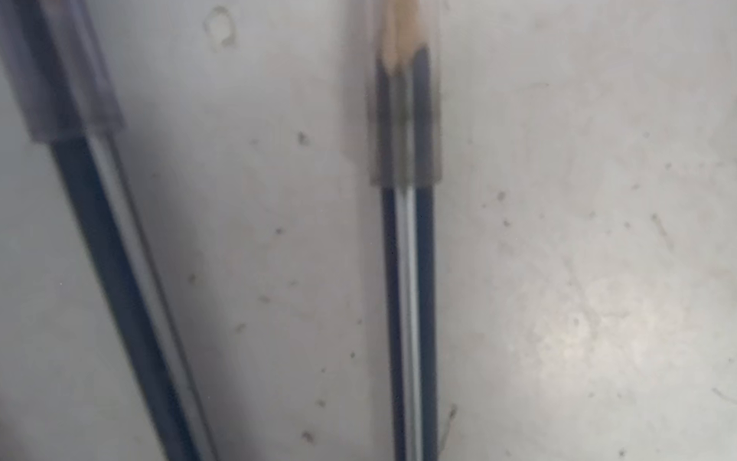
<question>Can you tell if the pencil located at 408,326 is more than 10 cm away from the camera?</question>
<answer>no</answer>
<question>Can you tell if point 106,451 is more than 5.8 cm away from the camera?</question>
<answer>yes</answer>
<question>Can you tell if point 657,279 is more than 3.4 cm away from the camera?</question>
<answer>yes</answer>
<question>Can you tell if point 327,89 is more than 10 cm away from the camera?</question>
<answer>no</answer>
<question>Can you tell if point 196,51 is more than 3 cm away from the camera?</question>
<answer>yes</answer>
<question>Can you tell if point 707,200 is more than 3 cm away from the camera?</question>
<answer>yes</answer>
